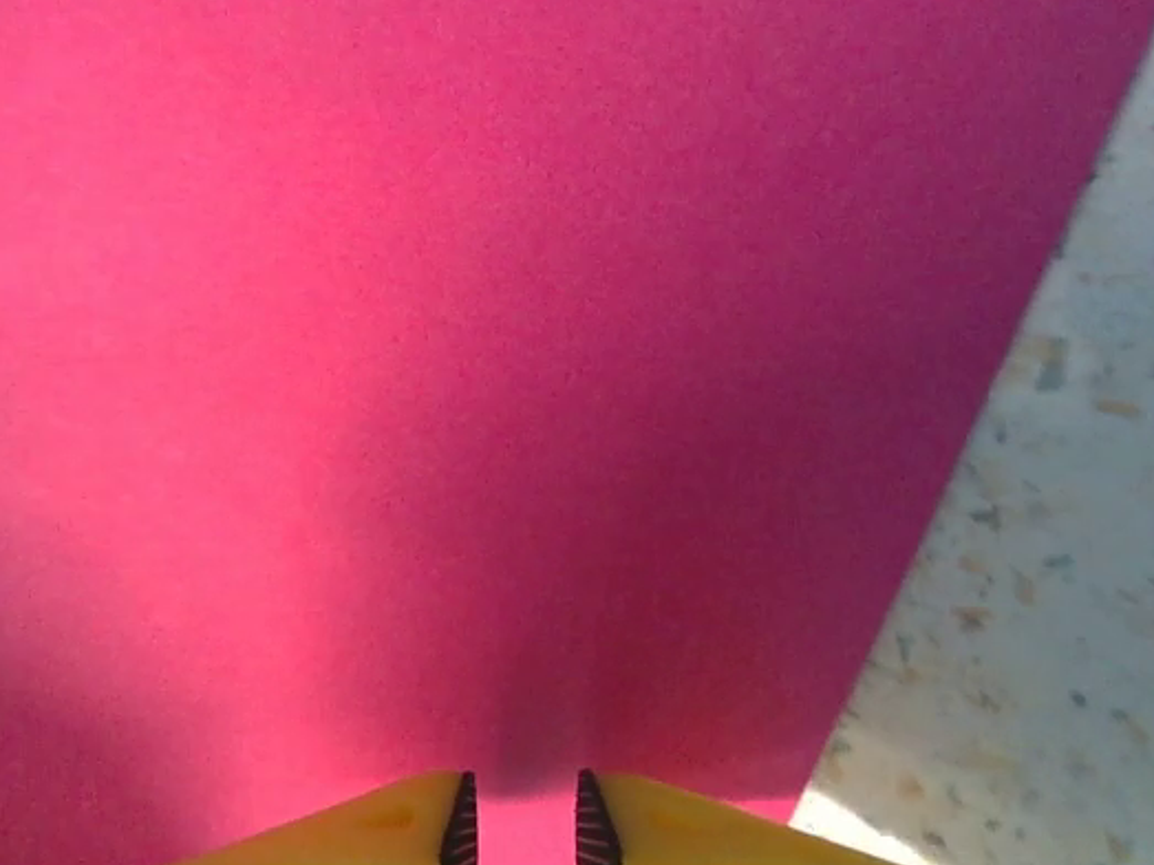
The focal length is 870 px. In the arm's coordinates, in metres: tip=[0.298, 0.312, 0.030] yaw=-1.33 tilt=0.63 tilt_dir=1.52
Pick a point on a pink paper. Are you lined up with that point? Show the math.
Pink paper: pixel (464, 356)
Where the gripper would land if lowered vertically: (580, 764)
Offset right in the image: about -0.011 m
Offset up in the image: about 0.048 m
Image right, in the arm's axes = (cos(yaw), sin(yaw)) = (cos(-1.33), sin(-1.33)) = (0.238, -0.971)
Image up, in the arm's axes = (-sin(yaw), cos(yaw)) = (0.971, 0.238)
Move = offset right * image right + offset up * image up = -0.011 * (0.238, -0.971) + 0.048 * (0.971, 0.238) = (0.044, 0.022) m
New position = tip + move = (0.298, 0.312) + (0.044, 0.022) = (0.342, 0.334) m
Length of the move = sqrt(0.044^2 + 0.022^2) = 0.049 m
Lined up (within 0.02 m)? 0.049 >= 0.02, so no
